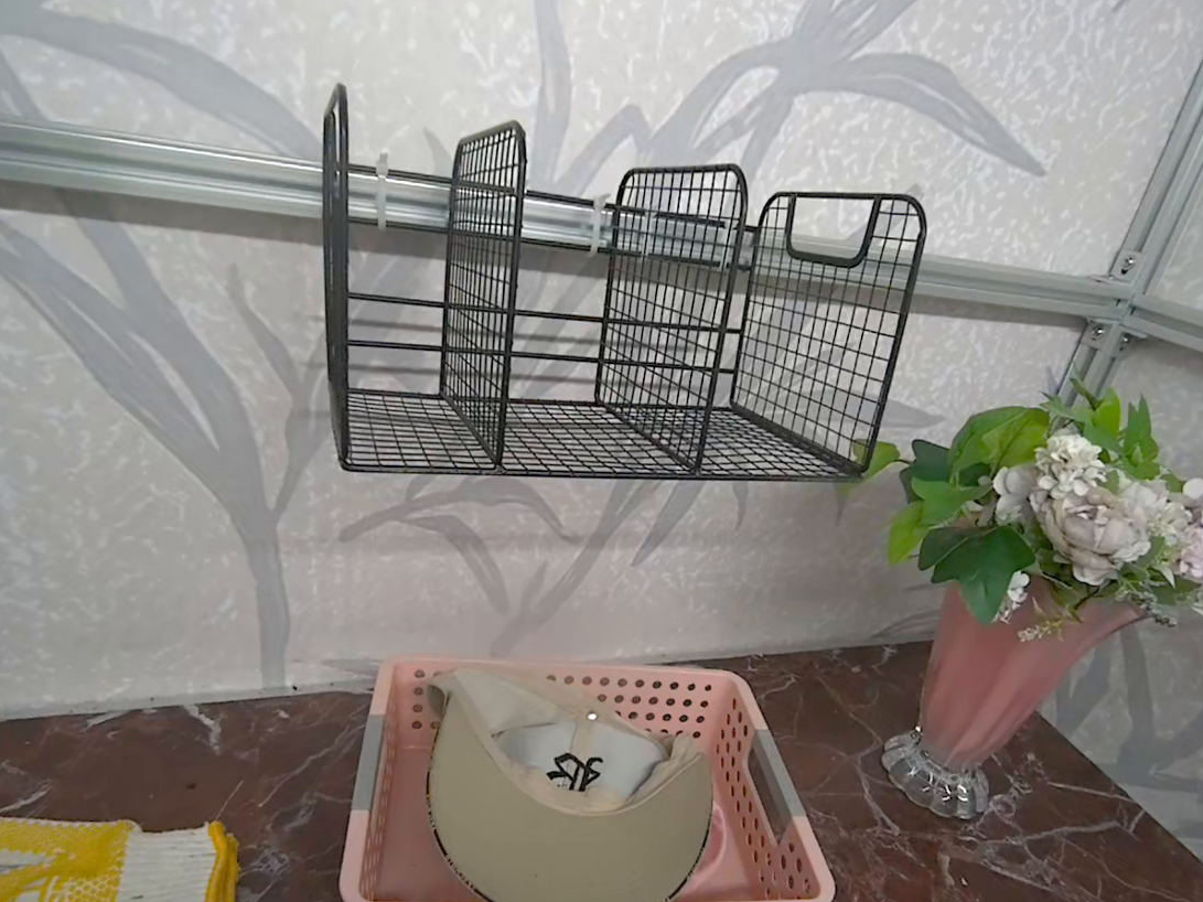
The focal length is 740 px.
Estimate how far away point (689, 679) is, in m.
0.622
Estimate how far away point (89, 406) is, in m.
0.522
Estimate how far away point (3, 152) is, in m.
0.428
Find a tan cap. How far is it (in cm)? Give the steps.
Location: (572, 859)
Edge pixels: (429, 782), (707, 831)
Span in pixels = sqrt((707 - 429)^2 + (831 - 782)^2) = 282 px
Physical span ≈ 16.2 cm
Distance from the camera = focal length * physical span / span in pixels = 740 * 16.2 / 282 = 42.5 cm
